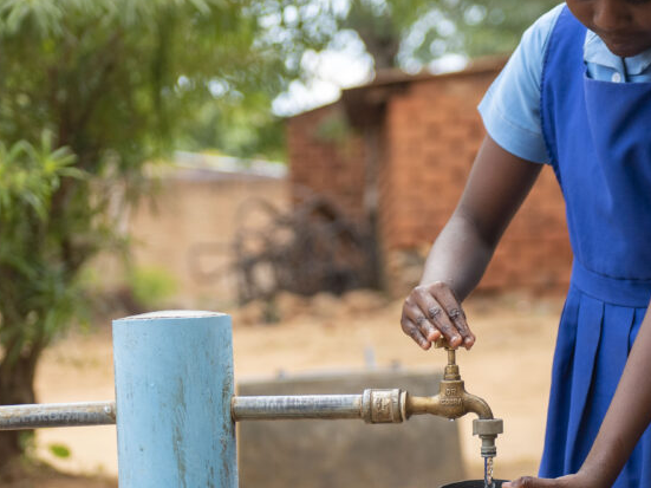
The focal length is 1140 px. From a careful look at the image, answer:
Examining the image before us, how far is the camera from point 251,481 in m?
4.49

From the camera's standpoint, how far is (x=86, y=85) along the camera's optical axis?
4.11 metres

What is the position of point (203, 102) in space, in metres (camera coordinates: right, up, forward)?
(-0.48, 0.56, 4.52)

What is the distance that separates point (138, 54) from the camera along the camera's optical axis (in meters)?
4.10

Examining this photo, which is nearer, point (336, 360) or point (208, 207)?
point (336, 360)

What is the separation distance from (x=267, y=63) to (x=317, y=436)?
1472 mm

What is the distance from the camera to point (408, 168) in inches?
422

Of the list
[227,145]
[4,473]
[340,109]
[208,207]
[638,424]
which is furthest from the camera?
[227,145]

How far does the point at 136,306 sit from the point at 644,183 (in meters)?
11.5

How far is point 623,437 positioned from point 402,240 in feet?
31.4

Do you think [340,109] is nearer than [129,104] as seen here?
No

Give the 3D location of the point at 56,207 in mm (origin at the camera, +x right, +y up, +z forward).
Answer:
(-957, 131, 4109)

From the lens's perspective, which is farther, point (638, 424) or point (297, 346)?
point (297, 346)

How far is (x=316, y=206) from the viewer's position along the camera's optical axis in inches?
528

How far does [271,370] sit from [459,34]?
9.90m

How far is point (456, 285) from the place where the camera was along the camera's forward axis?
1538 mm

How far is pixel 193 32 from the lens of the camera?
13.7 ft

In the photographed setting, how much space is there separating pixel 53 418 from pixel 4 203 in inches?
81.1

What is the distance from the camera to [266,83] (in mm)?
4551

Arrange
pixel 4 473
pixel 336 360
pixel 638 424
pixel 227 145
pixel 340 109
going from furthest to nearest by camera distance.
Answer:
pixel 227 145
pixel 340 109
pixel 336 360
pixel 4 473
pixel 638 424

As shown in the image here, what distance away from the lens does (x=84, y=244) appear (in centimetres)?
425

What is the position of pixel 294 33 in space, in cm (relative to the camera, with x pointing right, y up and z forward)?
(-12, 81, 439)

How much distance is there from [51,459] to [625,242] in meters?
4.91
